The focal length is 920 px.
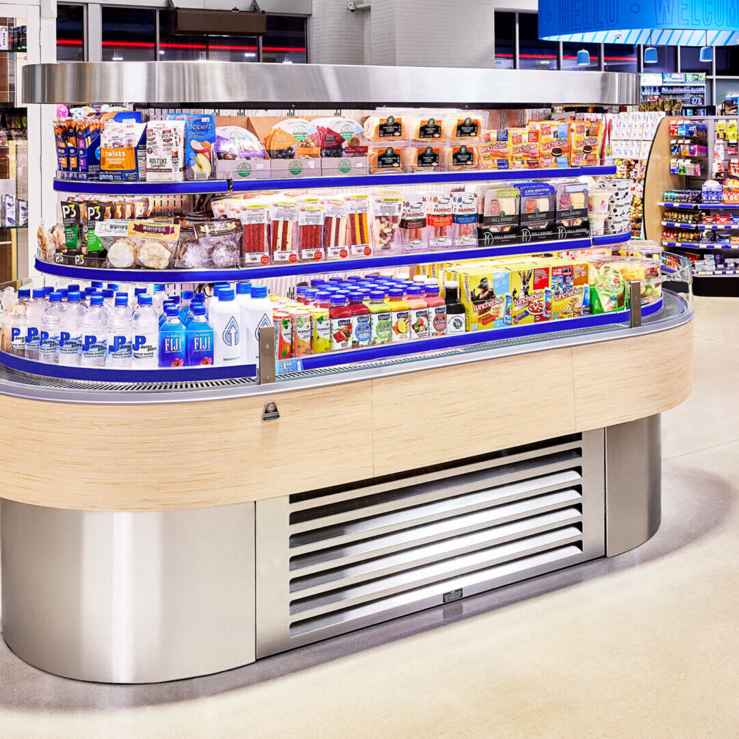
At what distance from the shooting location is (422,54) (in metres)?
12.2

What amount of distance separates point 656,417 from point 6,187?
160 inches

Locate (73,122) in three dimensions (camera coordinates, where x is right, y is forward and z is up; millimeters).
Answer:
(-1010, 3156, 842)

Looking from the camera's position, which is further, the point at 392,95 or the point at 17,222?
the point at 17,222

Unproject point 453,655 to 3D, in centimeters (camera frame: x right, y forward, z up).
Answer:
(28, 313, -97)

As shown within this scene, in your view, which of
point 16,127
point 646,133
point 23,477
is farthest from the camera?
point 646,133

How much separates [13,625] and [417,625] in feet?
4.62

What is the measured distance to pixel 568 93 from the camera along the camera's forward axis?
3.75m

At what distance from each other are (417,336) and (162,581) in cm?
124

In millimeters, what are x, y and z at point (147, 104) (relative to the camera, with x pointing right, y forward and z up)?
(-784, 3266, 937)

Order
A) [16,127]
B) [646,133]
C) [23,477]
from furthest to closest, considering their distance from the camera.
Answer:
[646,133]
[16,127]
[23,477]

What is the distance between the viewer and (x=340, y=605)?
3.19 meters

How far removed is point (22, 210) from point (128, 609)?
355 centimetres

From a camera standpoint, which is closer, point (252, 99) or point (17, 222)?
point (252, 99)

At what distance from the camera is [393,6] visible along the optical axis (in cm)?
1204

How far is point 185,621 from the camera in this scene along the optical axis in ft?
9.68

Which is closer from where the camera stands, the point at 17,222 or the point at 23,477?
the point at 23,477

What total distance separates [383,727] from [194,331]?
133 cm

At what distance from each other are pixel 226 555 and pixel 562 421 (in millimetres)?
1427

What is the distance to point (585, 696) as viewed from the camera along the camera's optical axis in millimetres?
2869

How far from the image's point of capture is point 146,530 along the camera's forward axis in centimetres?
290

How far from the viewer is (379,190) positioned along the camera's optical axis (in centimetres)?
349

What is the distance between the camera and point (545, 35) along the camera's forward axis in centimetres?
921
